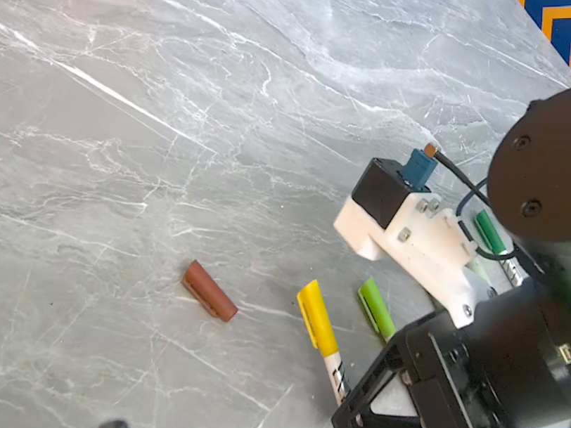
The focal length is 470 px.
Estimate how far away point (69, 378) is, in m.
0.255
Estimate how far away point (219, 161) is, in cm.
37.0
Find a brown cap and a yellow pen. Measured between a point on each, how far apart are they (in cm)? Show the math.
Brown cap: pixel (202, 285), depth ≈ 30.2 cm
Yellow pen: pixel (309, 297), depth ≈ 29.9 cm
Offset across the image ≈ 6.9 cm
Depth offset = 30.2 − 29.9 = 0.3 cm
Distance = √(offset across the image² + depth offset²) = √(6.9² + 0.3²) = 6.9 cm
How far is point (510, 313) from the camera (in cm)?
21.5
